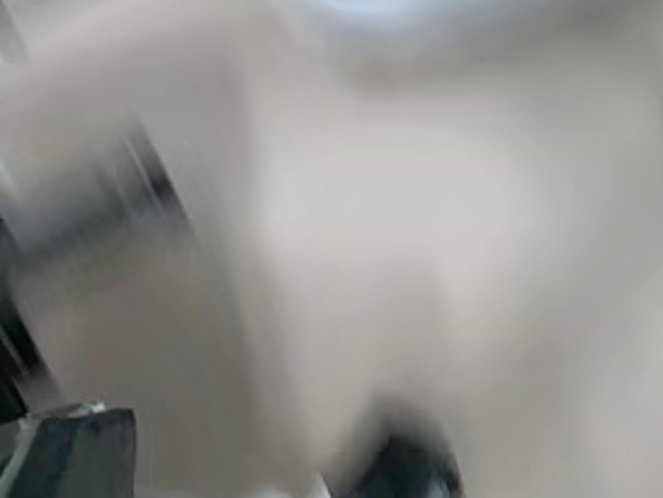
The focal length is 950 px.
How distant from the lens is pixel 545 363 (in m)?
0.18

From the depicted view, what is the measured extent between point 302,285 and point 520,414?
5.4 cm

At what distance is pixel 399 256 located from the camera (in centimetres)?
19.7

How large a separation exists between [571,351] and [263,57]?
0.348 ft

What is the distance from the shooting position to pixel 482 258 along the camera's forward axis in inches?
7.56

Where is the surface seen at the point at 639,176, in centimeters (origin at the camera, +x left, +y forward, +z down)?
(-6.1, 19.1, -1.4)

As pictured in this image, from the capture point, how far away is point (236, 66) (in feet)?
0.77

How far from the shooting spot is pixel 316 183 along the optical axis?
0.21 metres

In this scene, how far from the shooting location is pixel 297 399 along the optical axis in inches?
7.33

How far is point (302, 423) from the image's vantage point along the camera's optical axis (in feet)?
0.60

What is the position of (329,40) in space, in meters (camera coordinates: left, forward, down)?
(0.001, 0.226, -0.048)

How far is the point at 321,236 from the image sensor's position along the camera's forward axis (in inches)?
8.07

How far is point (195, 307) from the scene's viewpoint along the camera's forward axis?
20.4cm

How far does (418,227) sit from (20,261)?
8.0 cm

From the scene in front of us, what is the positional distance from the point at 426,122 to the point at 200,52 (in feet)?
0.21

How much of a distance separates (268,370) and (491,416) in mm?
46

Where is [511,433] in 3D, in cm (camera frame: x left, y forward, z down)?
(-3.2, 17.0, 3.4)

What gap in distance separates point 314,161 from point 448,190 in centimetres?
3.2
